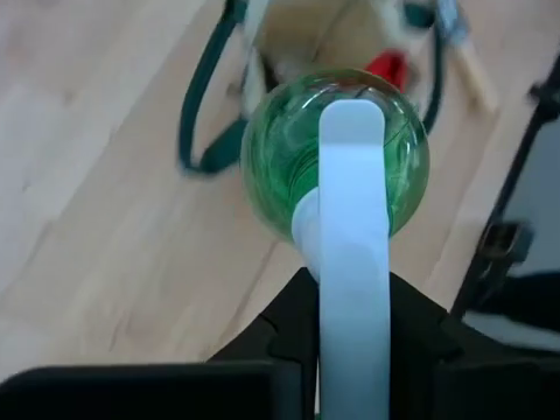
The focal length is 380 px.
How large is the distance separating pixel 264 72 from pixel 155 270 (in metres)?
0.209

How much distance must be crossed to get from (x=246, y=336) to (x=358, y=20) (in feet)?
1.014

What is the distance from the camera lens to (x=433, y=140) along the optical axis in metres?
0.453

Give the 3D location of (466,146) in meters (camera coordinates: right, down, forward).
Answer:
(0.235, -0.080, 0.463)

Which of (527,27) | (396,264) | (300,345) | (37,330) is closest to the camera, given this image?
(300,345)

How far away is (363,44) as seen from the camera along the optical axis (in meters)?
0.309

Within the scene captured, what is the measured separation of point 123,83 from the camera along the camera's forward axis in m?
0.373

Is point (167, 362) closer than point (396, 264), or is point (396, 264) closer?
point (167, 362)

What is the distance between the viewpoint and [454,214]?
17.78 inches

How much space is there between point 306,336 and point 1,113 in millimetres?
392

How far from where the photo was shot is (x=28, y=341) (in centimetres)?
33.8

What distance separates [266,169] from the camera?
15.2 cm

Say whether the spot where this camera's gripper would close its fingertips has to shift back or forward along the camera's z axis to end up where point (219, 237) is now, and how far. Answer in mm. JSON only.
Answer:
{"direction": "forward", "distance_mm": 275}

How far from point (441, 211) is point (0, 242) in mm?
453

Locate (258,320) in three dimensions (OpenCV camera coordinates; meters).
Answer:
(-0.004, 0.021, 0.074)

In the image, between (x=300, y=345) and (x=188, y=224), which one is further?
(x=188, y=224)

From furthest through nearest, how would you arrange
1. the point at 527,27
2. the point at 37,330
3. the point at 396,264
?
1. the point at 527,27
2. the point at 396,264
3. the point at 37,330

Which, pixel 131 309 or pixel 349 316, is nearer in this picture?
pixel 349 316

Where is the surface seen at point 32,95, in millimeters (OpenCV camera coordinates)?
(-225, -104, 354)

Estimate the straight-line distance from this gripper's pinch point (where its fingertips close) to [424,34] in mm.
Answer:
269

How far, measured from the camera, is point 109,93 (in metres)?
0.369

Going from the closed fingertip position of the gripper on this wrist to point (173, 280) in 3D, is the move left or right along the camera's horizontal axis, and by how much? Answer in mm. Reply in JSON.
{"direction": "left", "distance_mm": 119}

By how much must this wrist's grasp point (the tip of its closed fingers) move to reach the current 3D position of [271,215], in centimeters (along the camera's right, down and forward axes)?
(-1.9, -1.8, 4.4)

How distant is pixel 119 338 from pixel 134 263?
0.231 ft

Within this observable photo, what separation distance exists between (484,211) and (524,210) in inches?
2.47

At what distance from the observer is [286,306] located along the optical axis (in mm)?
79

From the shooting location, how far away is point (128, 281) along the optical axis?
36.0 cm
